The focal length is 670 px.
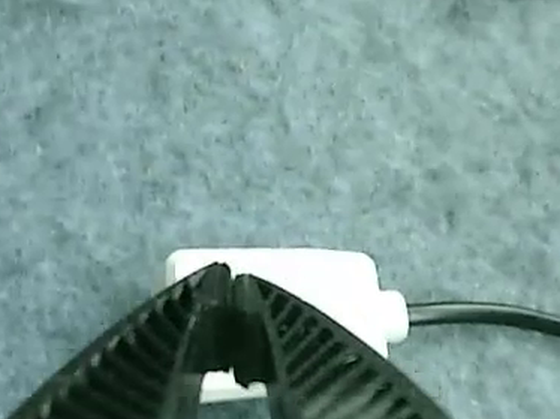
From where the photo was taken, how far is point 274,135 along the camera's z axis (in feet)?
0.59

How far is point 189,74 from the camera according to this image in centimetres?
17.9

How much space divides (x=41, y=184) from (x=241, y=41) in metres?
0.07

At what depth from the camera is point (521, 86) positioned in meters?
0.20

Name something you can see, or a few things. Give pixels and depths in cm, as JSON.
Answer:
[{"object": "white socket", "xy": [309, 280], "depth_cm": 14.6}]

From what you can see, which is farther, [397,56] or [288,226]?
[397,56]

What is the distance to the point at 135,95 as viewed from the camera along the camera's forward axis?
17.5 cm

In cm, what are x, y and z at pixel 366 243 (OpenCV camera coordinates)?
(2.2, 0.9, 17.3)

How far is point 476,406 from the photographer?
6.49 inches

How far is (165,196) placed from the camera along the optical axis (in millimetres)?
167

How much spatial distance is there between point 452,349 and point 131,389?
0.10m

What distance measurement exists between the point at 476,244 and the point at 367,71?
0.187ft

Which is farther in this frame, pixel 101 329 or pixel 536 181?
pixel 536 181

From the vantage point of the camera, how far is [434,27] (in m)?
0.20

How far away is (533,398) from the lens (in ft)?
0.55

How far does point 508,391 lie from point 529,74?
9.4cm

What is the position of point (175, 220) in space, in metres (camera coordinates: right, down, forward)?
(-0.025, 0.003, 0.165)

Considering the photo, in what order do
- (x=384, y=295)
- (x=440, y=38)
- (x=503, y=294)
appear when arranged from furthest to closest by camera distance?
(x=440, y=38)
(x=503, y=294)
(x=384, y=295)
